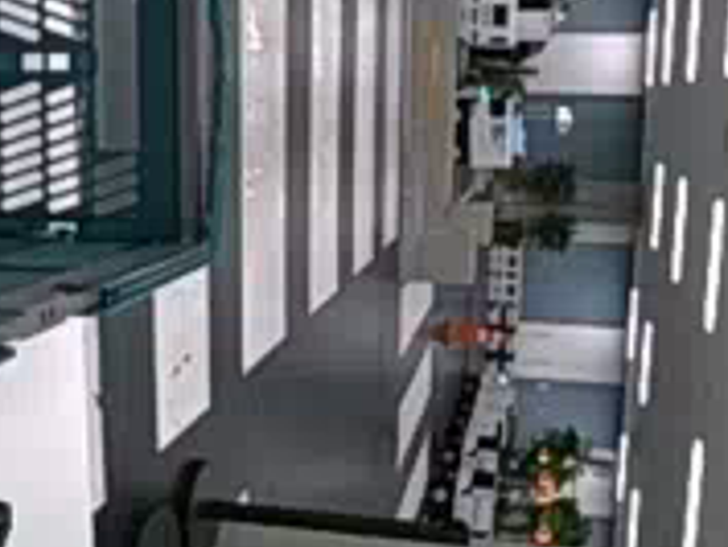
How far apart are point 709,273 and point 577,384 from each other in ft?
14.828

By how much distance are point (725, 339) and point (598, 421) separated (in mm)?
5075

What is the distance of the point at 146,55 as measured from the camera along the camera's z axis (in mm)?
431

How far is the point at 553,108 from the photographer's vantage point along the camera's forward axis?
12.530 m

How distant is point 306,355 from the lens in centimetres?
419.0

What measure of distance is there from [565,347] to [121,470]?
10.880 meters

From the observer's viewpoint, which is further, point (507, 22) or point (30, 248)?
point (507, 22)

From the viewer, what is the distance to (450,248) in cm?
681.6

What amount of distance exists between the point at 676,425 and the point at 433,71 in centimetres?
501.5

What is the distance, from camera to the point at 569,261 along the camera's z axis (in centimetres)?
1265.9

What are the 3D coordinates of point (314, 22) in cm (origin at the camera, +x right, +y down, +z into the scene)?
(-22.2, -112.2, 394.4)

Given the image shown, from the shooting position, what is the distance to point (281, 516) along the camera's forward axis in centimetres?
284.4

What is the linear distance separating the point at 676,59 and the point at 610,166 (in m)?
1.902

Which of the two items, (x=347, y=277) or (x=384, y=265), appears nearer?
(x=347, y=277)

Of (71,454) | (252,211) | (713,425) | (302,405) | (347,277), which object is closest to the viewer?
(71,454)

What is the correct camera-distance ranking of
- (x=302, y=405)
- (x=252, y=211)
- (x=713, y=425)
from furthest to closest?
(x=713, y=425), (x=302, y=405), (x=252, y=211)

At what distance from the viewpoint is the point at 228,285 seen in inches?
121.77

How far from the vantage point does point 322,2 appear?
407.8 centimetres

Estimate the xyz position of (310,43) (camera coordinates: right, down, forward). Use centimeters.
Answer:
(-23.8, -102.1, 391.2)

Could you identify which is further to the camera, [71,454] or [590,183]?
[590,183]

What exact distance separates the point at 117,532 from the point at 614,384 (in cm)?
1094.9

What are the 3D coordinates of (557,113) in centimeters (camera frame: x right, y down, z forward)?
(268.6, -224.7, 1243.9)

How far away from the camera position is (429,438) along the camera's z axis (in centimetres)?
905.9
